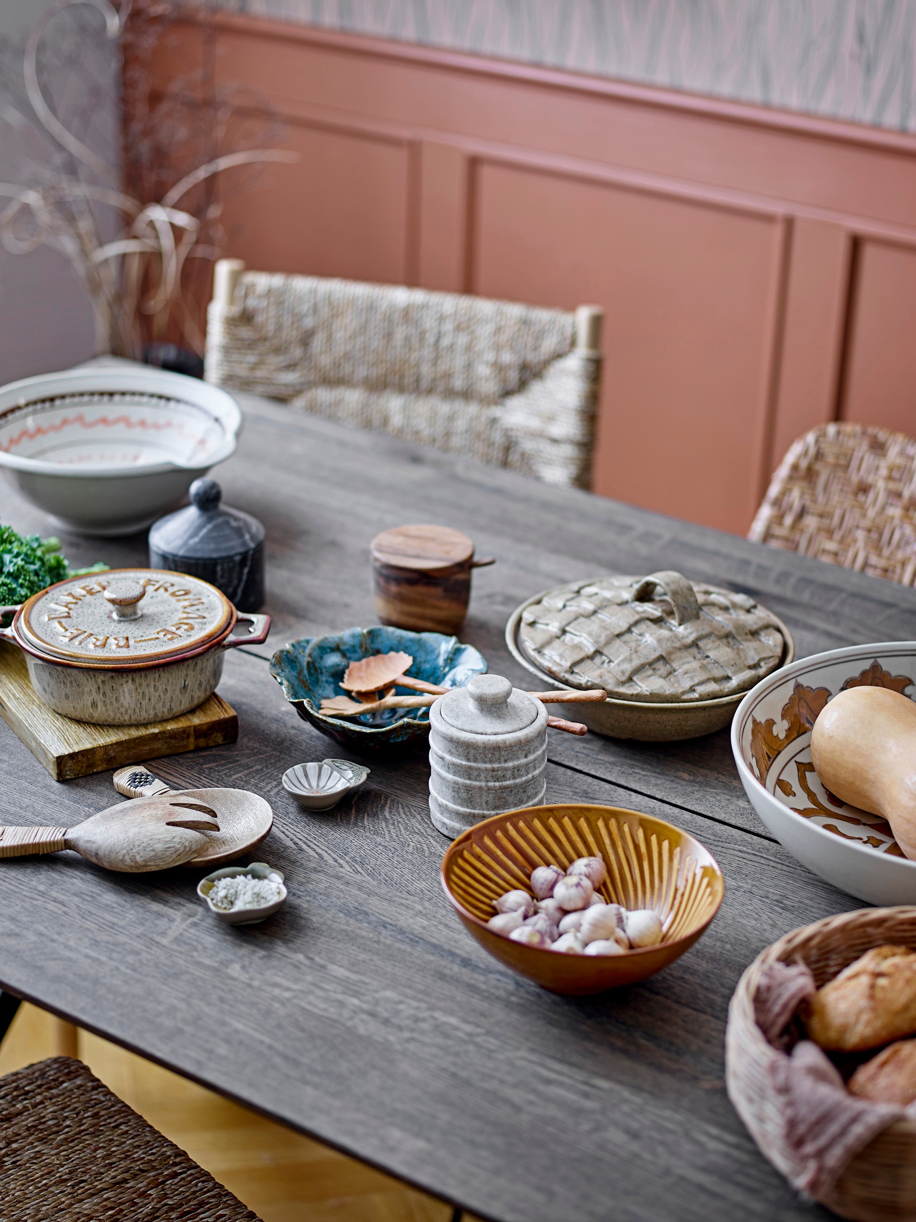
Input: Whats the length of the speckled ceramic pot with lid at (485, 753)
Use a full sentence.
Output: The estimate for the length of the speckled ceramic pot with lid at (485, 753) is 0.13 m.
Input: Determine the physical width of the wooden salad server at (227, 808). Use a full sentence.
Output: Edge to edge, the wooden salad server at (227, 808) spans 0.06 m.
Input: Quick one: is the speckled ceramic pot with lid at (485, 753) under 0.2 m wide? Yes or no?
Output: Yes
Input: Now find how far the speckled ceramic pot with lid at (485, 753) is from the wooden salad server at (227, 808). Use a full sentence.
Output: Between the wooden salad server at (227, 808) and the speckled ceramic pot with lid at (485, 753), the distance is 0.21 m.
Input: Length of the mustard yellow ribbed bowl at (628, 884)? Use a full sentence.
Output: In the real world, the longest dimension of the mustard yellow ribbed bowl at (628, 884) is about 0.20 m.
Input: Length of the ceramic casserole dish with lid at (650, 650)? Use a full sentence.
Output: Tip to tip, the ceramic casserole dish with lid at (650, 650) measures about 0.24 m.
